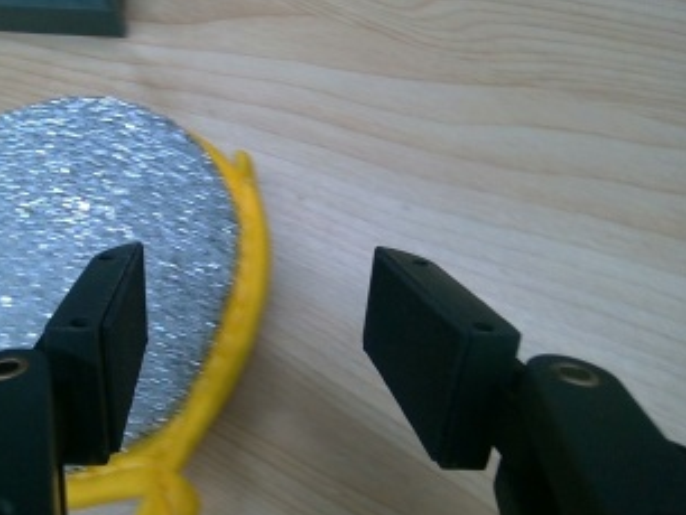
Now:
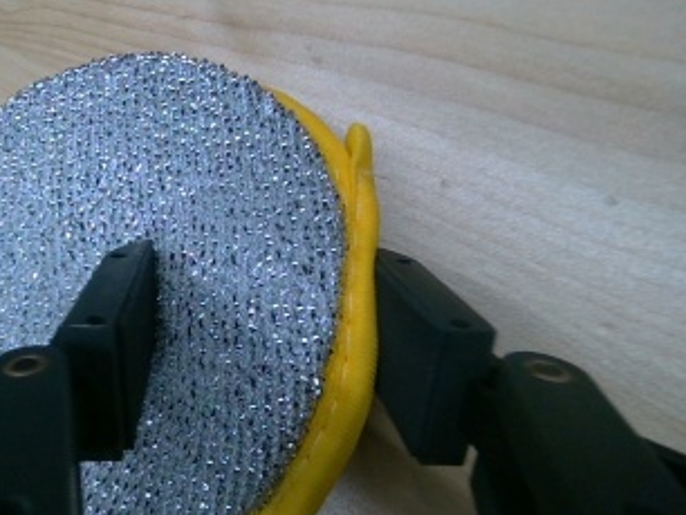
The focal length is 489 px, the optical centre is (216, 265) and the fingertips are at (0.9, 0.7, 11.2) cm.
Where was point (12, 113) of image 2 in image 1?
out of view
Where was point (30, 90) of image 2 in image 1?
out of view
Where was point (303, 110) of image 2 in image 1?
[204, 141]
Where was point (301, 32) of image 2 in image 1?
[199, 92]
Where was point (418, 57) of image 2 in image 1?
[280, 112]
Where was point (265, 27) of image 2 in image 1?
[173, 88]
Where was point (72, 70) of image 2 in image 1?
[29, 105]
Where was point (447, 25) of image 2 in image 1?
[300, 92]
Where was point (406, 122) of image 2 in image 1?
[273, 155]
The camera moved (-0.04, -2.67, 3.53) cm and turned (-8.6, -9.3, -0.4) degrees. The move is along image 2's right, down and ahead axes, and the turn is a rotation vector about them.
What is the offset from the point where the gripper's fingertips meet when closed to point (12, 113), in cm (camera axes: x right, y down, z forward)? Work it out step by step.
In image 1: out of view, so can't triangulate
Estimated depth ≈ 11.8 cm
Right of the camera = (x - centre x) * depth / focal length = (12 - 216) * 11.8 / 489 = -4.9 cm
Down from the camera = (y - centre y) * depth / focal length = (113 - 265) * 11.8 / 489 = -3.7 cm
From the fingertips = (right, down, depth) - fingertips = (-4.9, -3.7, 11.8) - (0.9, 0.7, 11.2) = (-5.8, -4.4, 0.6) cm
Between the fingers? no
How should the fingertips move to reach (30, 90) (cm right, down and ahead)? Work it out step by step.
In image 1: out of view, so can't triangulate
Estimated depth ≈ 11.9 cm
Right of the camera = (x - centre x) * depth / focal length = (30 - 216) * 11.9 / 489 = -4.5 cm
Down from the camera = (y - centre y) * depth / focal length = (90 - 265) * 11.9 / 489 = -4.3 cm
From the fingertips = (right, down, depth) - fingertips = (-4.5, -4.3, 11.9) - (0.9, 0.7, 11.2) = (-5.4, -5.0, 0.7) cm
Between the fingers? no
